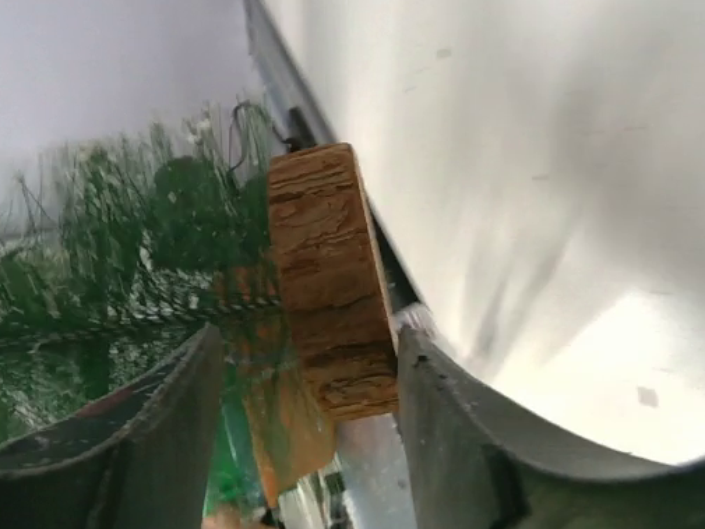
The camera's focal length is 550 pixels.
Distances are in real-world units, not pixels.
The spot at (x=448, y=253) and the spot at (x=222, y=235) are 13.9 centimetres apart.
Out of the spot at (x=205, y=378) and the spot at (x=222, y=235), closest to the camera is the spot at (x=205, y=378).
The spot at (x=312, y=366) appears at a camera distance of 12.7 centimetres.
Looking through the camera, the spot at (x=186, y=177) is about 16.1 centimetres away.
The image puts the spot at (x=232, y=297) at a depth of 16.0 centimetres.
From the lens, the spot at (x=9, y=214) is about 15.6 centimetres away.
Measured from the camera, the spot at (x=448, y=253) is 27.0 centimetres away.
